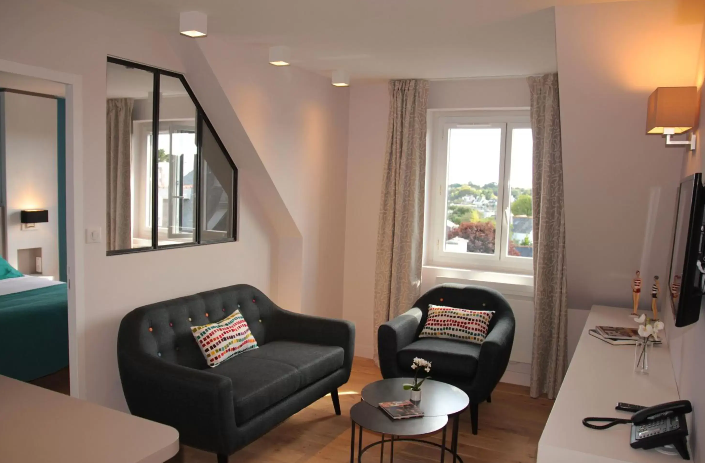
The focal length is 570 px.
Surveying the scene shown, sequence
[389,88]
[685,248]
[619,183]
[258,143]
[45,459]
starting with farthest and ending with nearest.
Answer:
[389,88] → [258,143] → [619,183] → [685,248] → [45,459]

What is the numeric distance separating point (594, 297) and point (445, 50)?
213 cm

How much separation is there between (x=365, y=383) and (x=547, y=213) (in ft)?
6.69

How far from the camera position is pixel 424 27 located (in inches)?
129

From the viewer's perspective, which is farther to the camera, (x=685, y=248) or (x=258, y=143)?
(x=258, y=143)

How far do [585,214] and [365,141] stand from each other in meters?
2.37

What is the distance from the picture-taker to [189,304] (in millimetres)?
3701

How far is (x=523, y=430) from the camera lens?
155 inches

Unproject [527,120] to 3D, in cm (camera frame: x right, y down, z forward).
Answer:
(153, -97, 496)

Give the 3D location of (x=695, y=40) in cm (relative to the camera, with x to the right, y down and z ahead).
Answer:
(166, -92, 275)

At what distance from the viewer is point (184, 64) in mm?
3865

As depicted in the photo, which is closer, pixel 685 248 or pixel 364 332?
pixel 685 248

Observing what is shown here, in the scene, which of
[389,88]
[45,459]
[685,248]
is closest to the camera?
[45,459]

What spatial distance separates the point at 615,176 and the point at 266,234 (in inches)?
107

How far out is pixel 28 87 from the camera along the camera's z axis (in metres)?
5.56

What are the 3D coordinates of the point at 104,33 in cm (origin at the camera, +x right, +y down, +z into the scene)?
(-143, -114, 327)

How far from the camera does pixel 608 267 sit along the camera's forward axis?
394 centimetres

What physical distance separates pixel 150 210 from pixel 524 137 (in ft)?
10.5

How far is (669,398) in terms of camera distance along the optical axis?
2.34 m

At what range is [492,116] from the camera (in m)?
5.08

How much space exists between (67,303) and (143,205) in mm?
829

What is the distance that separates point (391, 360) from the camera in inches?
158
